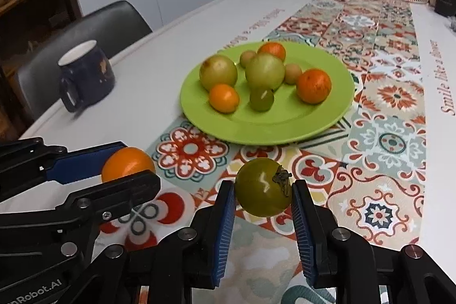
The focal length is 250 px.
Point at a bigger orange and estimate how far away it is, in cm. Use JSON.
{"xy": [314, 84], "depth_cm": 27.1}
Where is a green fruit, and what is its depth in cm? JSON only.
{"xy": [263, 187], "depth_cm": 11.0}
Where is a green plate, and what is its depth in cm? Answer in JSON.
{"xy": [291, 120], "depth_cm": 27.3}
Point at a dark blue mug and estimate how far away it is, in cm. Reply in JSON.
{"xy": [86, 82], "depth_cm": 31.3}
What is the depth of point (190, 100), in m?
0.295
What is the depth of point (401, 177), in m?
0.213
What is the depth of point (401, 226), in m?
0.177
